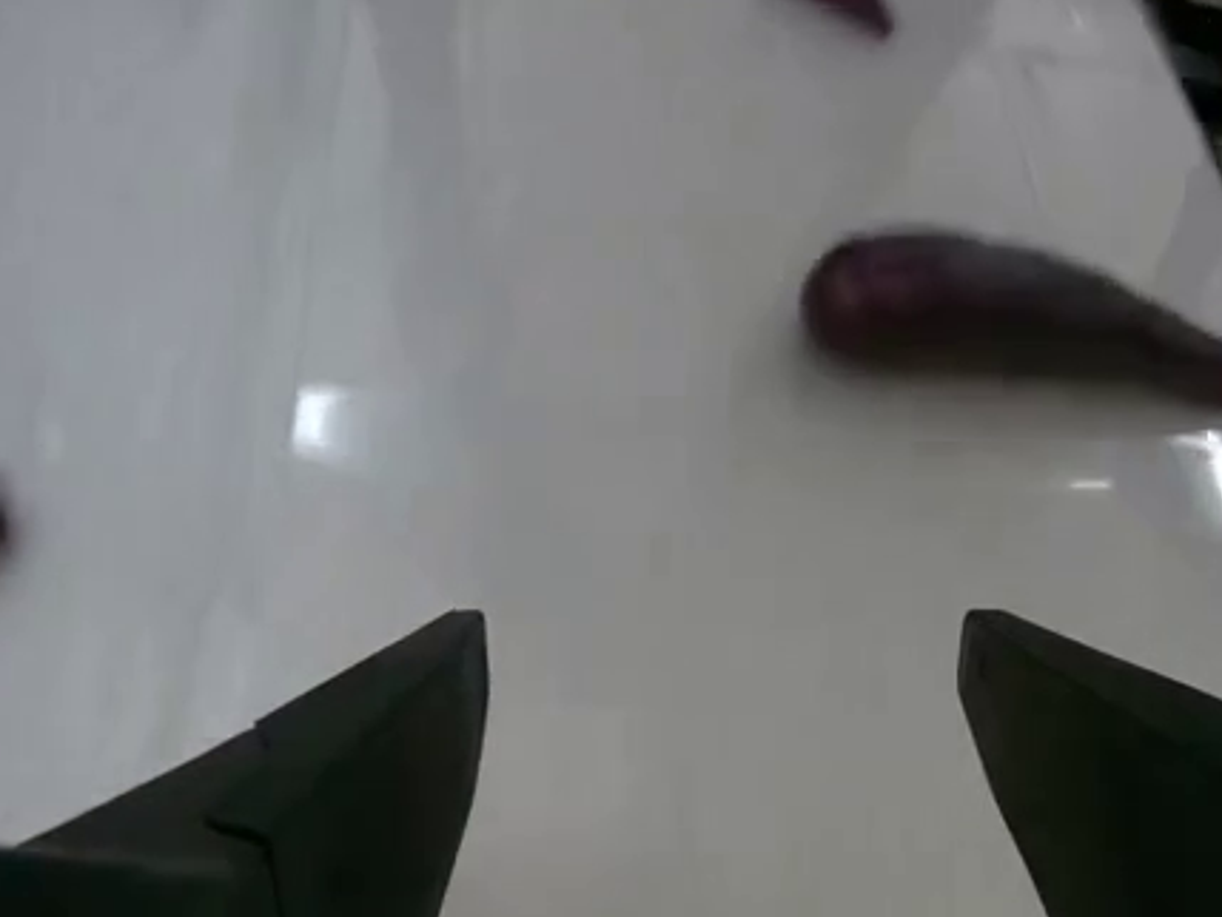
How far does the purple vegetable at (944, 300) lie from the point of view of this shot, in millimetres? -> The camera is 258 millimetres from the purple vegetable at (944, 300).
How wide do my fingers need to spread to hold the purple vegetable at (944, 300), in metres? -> About 0.037 metres across.
